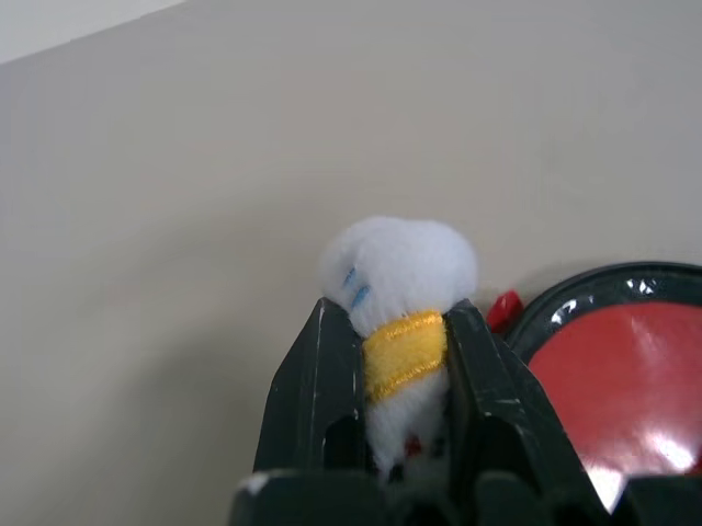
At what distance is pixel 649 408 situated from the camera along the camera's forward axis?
15.6 centimetres

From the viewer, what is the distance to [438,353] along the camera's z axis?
70 millimetres

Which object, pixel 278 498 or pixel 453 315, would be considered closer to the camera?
pixel 278 498

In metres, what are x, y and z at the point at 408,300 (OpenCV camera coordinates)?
(0.010, 0.006, 0.074)

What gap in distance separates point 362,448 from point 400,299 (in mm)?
25

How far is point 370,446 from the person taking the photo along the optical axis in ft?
0.22

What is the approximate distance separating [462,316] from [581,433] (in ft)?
0.36

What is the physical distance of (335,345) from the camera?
0.228ft

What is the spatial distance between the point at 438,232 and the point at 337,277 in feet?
0.07

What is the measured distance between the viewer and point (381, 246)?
81mm

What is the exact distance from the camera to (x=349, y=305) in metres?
0.08

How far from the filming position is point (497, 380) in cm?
6.3

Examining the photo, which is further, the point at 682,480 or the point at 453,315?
the point at 453,315

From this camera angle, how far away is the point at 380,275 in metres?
0.08

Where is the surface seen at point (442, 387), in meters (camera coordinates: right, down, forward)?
(0.015, 0.019, 0.069)

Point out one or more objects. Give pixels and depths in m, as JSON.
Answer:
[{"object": "white fluffy zip charm", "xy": [400, 274], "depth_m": 0.076}]
